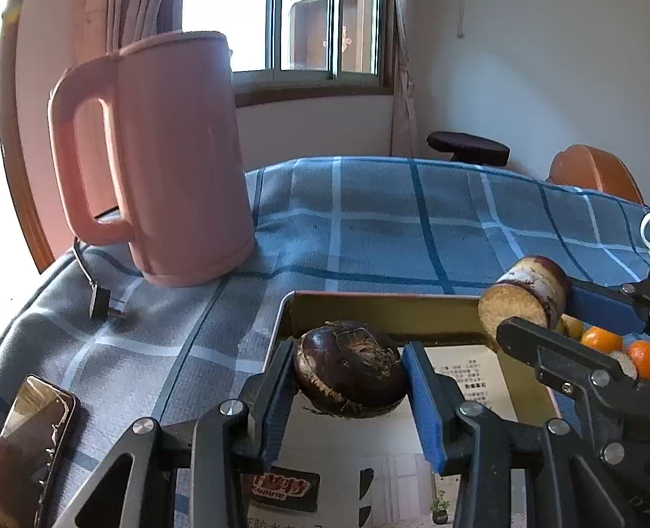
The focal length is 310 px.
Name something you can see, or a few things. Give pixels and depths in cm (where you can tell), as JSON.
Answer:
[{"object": "sugarcane", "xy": [526, 298], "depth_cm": 9.4}, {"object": "tall pink kettle", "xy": [162, 161], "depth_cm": 21.2}, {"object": "blue checked tablecloth", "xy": [395, 216], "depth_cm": 34.4}, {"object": "dark brown round water chestnut", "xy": [350, 367]}, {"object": "phone", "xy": [28, 464]}, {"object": "gold tray", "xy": [385, 308], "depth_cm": 18.8}]

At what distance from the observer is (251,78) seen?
1.111 m

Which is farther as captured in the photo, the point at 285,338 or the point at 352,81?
the point at 352,81

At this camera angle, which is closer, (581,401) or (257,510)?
(581,401)

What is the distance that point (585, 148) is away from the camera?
103.1 cm

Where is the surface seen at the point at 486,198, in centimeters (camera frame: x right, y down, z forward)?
(21.2, -8.8, 35.7)

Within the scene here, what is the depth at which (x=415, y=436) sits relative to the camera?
0.145m

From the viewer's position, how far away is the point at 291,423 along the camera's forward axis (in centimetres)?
15.1

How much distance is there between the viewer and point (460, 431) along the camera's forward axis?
6.6cm

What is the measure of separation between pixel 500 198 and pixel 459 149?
174.9 centimetres

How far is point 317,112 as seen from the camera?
1.474 metres

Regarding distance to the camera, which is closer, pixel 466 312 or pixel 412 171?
pixel 466 312

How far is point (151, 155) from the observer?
0.207m

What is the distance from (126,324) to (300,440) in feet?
0.582

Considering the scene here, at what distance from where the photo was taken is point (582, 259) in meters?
0.295

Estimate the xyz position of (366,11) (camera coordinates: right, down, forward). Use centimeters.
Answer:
(25.6, -185.1, 164.6)

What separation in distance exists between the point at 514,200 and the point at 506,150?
1.806 m

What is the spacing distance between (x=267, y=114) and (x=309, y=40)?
62.8 cm
